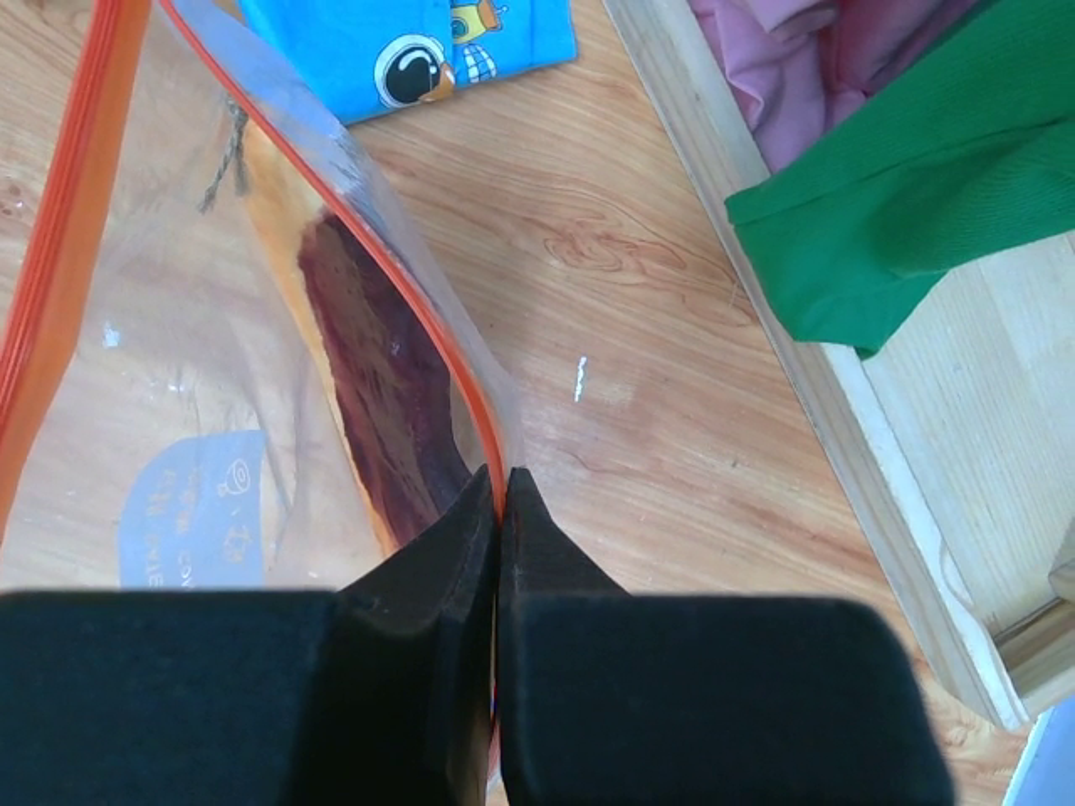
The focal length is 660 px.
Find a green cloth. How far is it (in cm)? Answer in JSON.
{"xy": [949, 172], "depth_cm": 17.7}
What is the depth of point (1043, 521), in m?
0.42
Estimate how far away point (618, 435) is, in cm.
38.2
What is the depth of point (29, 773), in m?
0.03
